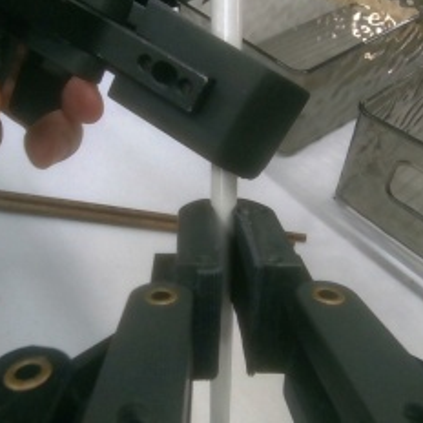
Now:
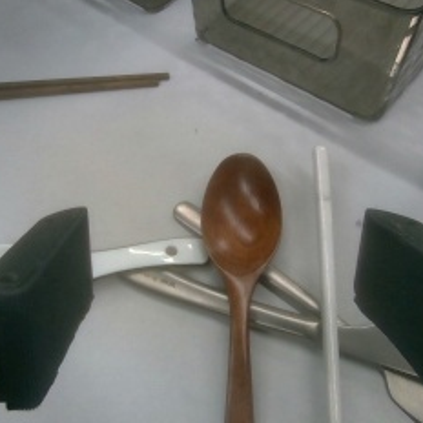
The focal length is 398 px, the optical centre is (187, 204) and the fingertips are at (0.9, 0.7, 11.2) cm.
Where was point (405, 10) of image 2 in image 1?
out of view
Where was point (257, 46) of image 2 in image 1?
[417, 230]
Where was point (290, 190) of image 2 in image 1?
out of view
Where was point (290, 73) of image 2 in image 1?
out of view
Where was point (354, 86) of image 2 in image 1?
out of view
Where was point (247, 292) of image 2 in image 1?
out of view
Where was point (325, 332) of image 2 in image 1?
out of view
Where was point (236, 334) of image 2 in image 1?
out of view
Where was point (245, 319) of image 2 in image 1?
out of view
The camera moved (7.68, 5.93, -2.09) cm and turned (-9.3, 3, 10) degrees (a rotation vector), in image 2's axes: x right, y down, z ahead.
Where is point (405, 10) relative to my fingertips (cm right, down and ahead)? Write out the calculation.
Same point in image 1: out of view, so can't triangulate
Depth by eye ≈ 17.8 cm
Right of the camera ≈ 9.9 cm
Down from the camera ≈ -8.8 cm
Offset = (right, down, depth) − fingertips = (9.9, -8.8, 17.8) − (0.9, 0.7, 11.2) = (9.0, -9.5, 6.6) cm
Would closing now pinch that exact spot? no
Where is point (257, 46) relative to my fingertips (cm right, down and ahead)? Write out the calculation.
Same point in image 1: (417, 230)
Lens distortion: small
Corrected for the turn = (417, 230) rotated by (9.3, -3, -10) degrees = (388, 128)
Parallax in x = 388 − 257 = 131 px
Pixels from centre = 388 − 187 = 201 px
Depth = (focal length × move right − pixels from centre × move ahead) ÷ parallax = (398 × 7.68 − 201 × (-2.09)) ÷ 131 = (3056.64 − (-420.09)) ÷ 131 = 3476.73 ÷ 131 = 26.5 cm
Right of the camera = (x − centre x) × depth ÷ focal length = (257 − 187) × 26.5 ÷ 398 = 4.7 cm
Down from the camera = (y − centre y) × depth ÷ focal length = (46 − 204) × 26.5 ÷ 398 = -10.5 cm
Offset = (right, down, depth) − fingertips = (4.7, -10.5, 26.5) − (0.9, 0.7, 11.2) = (3.8, -11.2, 15.3) cm
Would closing now pinch that exact spot? no
